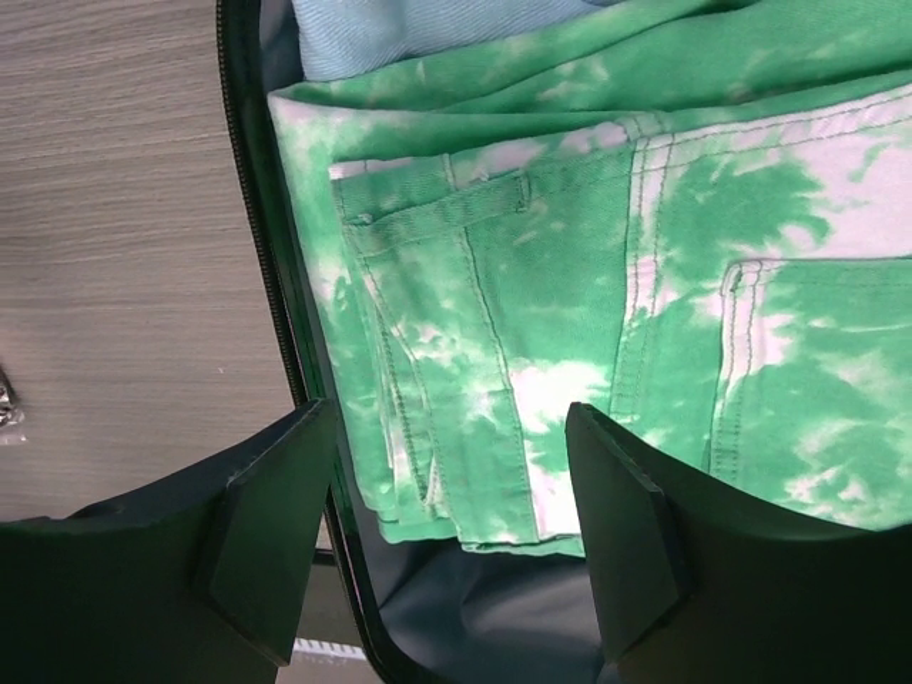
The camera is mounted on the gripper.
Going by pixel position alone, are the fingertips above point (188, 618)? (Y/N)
Y
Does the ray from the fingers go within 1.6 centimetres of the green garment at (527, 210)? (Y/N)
N
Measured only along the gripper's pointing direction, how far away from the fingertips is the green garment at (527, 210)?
2.4 inches
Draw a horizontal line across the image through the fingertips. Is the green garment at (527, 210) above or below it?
above
